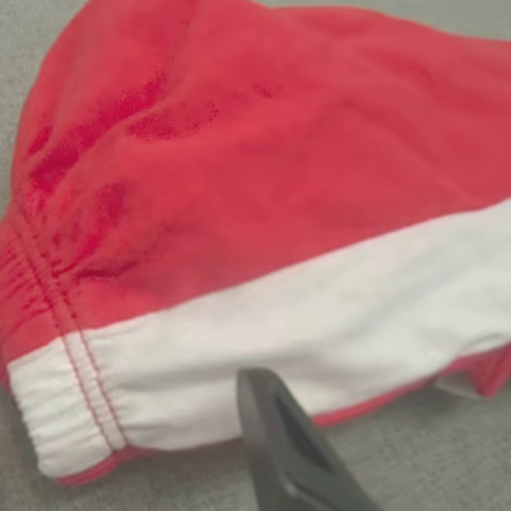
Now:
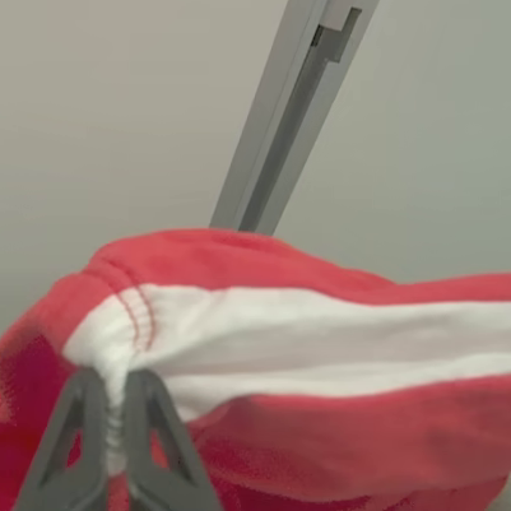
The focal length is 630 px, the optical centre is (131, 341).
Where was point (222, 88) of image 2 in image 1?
out of view
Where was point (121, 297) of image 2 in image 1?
moved
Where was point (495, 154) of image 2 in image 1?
out of view
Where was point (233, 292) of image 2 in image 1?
moved
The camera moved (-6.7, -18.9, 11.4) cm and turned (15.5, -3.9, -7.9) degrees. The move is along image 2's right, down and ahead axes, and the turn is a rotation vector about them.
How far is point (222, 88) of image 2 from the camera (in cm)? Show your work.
Match in image 1: out of view, so can't triangulate
Depth ≈ 39.6 cm
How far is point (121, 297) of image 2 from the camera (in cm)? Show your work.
Match in image 1: it moved, so can't triangulate
Depth ≈ 11.2 cm
